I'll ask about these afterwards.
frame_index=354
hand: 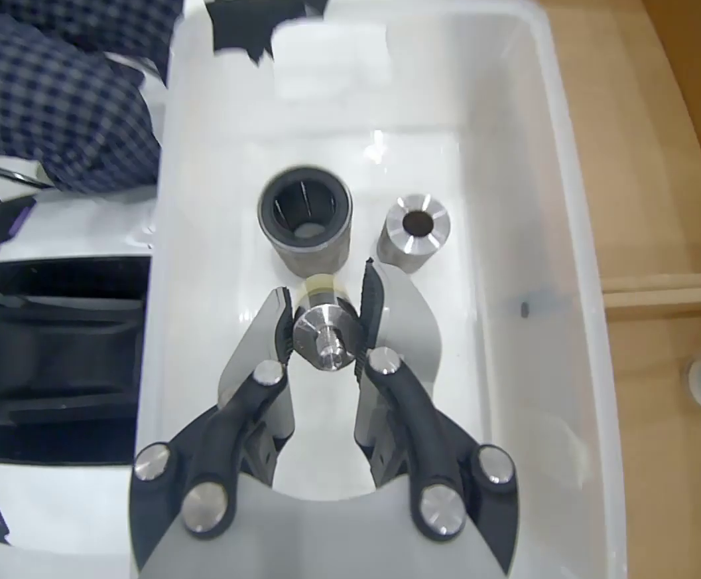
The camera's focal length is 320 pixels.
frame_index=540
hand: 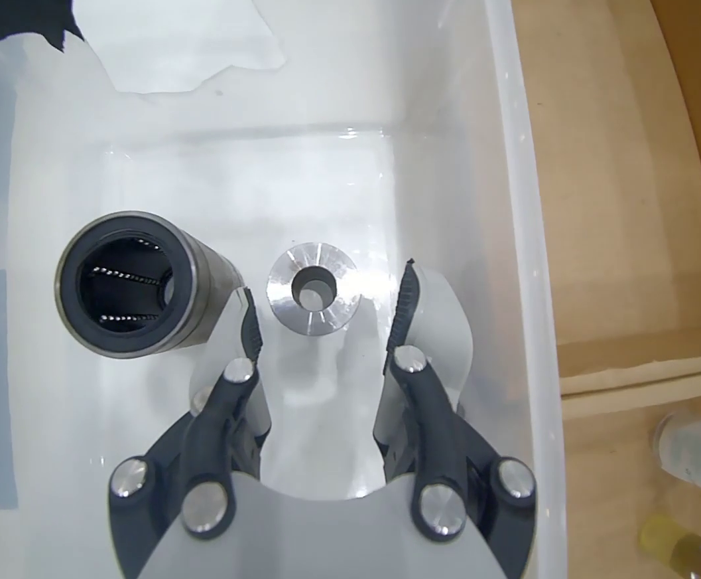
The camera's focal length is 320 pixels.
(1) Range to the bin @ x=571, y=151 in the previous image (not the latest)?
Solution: 0.147 m.
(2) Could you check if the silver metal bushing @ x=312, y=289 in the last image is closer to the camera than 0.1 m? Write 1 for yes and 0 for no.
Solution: 0
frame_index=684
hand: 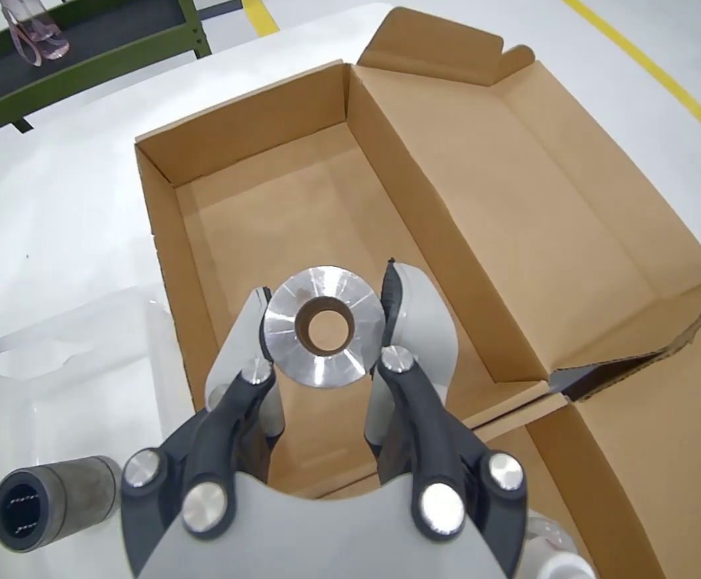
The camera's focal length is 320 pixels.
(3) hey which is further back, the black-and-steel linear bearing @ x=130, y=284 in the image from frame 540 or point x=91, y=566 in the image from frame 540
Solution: Point x=91, y=566 in the image from frame 540.
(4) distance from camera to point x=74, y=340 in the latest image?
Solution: 0.209 m.
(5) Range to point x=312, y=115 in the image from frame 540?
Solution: 0.174 m.
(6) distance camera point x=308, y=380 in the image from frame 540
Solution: 0.175 m.
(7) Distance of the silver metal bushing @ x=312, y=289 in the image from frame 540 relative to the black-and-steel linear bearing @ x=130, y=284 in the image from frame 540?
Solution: 0.080 m.
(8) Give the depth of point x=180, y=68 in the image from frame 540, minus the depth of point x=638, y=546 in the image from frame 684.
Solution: -0.038 m.
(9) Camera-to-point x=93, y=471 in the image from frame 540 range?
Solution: 0.161 m.
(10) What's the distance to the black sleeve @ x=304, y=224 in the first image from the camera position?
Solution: 0.224 m.
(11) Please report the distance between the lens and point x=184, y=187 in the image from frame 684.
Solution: 0.329 m.
